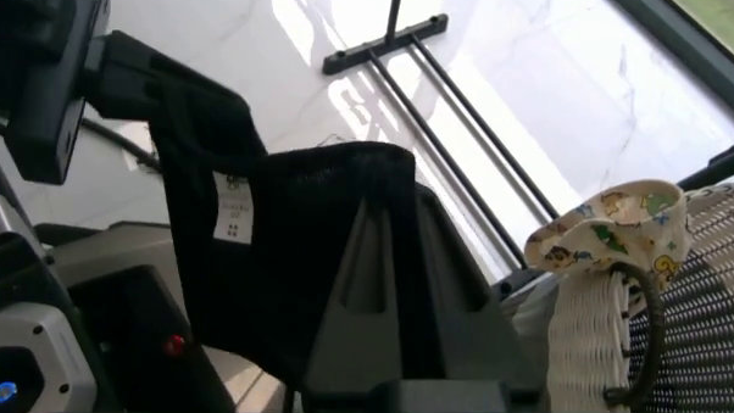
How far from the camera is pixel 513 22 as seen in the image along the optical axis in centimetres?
120.1

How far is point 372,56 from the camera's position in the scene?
3.462 ft

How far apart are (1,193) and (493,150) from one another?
37.17 inches

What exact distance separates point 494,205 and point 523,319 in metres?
0.372

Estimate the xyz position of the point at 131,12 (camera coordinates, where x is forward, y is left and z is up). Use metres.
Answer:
(1.070, 0.653, 0.537)

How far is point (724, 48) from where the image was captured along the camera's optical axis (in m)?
1.141

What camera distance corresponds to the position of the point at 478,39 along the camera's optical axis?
115.7 centimetres

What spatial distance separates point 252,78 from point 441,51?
534 millimetres

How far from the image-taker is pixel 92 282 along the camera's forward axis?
577mm

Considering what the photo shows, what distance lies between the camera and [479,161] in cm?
100.1

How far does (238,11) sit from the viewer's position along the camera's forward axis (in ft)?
3.639

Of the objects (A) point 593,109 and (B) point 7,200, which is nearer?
(B) point 7,200

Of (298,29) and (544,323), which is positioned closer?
(544,323)

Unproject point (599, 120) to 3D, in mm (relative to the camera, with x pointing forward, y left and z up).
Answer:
(1085, -642, 240)

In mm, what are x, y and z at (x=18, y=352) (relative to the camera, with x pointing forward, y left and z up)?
(354, 316, -133)

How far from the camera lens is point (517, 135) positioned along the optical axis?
1038 millimetres

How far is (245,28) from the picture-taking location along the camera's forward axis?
1.085 metres

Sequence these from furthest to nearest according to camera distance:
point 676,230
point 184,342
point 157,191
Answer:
point 157,191 → point 184,342 → point 676,230

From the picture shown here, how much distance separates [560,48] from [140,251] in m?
1.222

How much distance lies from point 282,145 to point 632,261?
753 mm

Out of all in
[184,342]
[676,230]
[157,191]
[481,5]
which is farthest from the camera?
[481,5]

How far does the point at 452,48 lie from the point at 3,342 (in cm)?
113.3
